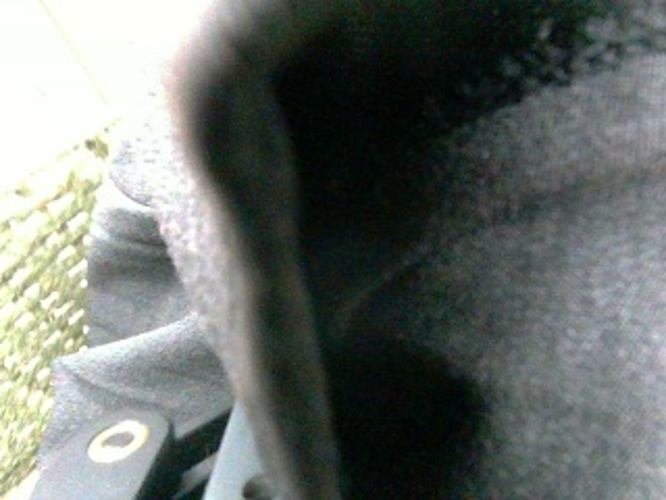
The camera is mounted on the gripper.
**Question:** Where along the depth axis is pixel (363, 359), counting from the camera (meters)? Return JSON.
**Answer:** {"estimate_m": 0.072}

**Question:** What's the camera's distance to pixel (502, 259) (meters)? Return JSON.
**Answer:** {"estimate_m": 0.061}

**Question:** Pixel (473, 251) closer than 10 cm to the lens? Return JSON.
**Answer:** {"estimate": true}

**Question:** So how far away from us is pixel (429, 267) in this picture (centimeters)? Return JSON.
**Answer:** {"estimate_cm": 6.6}

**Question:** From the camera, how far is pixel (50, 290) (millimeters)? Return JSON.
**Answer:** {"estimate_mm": 195}

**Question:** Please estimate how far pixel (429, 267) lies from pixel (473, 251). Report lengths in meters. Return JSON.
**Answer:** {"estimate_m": 0.007}

